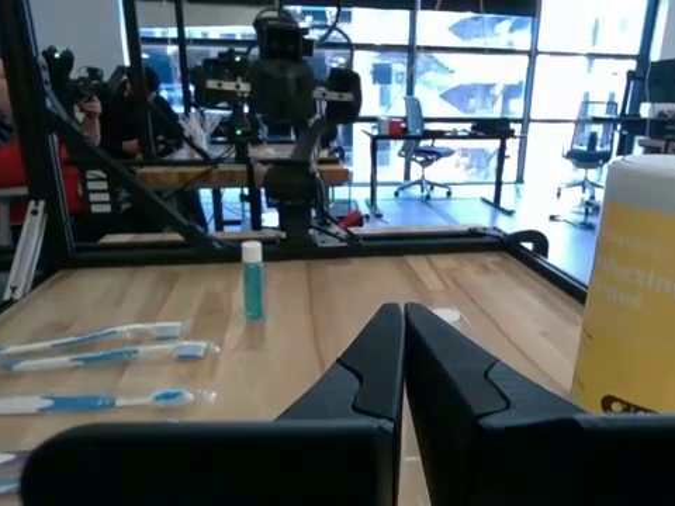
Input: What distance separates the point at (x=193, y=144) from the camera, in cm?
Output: 191.9 cm
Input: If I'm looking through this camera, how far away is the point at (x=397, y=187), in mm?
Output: 4716 mm
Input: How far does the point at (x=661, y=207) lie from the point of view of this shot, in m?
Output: 0.275 m
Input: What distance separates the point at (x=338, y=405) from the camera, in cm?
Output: 6.2 cm
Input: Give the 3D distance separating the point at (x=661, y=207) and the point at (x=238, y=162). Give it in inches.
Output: 63.6 in
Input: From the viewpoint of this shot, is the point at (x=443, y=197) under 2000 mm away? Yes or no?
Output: No
